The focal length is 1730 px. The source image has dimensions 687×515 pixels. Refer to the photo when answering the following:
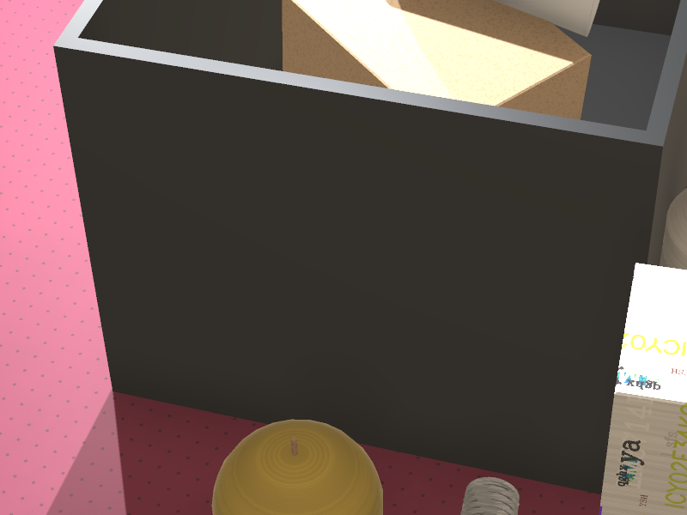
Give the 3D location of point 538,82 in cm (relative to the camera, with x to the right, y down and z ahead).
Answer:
(9.2, -8.2, 81.4)

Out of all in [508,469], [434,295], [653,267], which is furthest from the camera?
[508,469]

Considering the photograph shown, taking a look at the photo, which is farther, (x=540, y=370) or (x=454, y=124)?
(x=540, y=370)

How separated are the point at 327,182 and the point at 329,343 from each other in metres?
0.10

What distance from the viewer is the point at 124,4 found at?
785 millimetres

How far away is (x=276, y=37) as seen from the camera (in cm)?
103.3

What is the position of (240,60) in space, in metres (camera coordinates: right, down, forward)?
(-0.058, -0.111, 0.970)

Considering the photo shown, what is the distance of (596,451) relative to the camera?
81.3 cm

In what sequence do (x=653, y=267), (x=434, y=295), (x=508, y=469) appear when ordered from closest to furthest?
(x=653, y=267) < (x=434, y=295) < (x=508, y=469)

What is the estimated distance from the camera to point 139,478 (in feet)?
2.78

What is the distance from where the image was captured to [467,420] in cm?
82.4

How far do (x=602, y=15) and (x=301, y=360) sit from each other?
0.38m

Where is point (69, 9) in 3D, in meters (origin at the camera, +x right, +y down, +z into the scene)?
(-0.179, -0.163, 1.134)

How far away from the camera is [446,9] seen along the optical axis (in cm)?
84.6

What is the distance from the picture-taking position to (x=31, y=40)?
3.639ft

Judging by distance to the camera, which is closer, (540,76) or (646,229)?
(646,229)

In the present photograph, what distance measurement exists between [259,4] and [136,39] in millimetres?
191

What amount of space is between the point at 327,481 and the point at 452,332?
0.297ft

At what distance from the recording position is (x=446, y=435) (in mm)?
836

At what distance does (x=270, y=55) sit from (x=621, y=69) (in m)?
0.22

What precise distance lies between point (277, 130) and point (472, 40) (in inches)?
5.64

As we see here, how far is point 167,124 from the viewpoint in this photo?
0.75m
